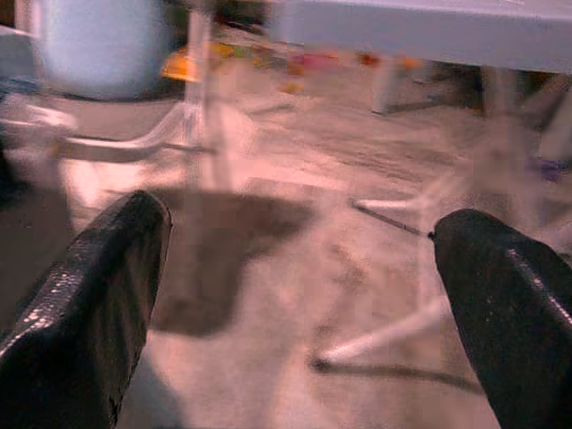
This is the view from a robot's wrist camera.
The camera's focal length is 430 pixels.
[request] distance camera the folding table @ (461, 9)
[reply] 14 in
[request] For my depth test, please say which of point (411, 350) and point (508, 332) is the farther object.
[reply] point (411, 350)
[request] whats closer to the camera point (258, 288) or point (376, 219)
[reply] point (258, 288)
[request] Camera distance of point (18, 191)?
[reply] 14 in
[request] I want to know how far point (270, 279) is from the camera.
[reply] 42 in
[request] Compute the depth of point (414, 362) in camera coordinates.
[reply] 36 in
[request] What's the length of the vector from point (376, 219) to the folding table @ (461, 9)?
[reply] 37 in
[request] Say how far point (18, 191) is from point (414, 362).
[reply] 32 in
